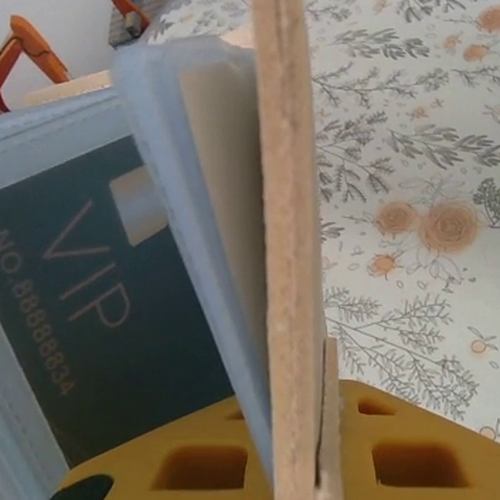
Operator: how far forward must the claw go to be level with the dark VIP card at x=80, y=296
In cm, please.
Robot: Approximately 2.2 cm.
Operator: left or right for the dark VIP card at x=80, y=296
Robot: left
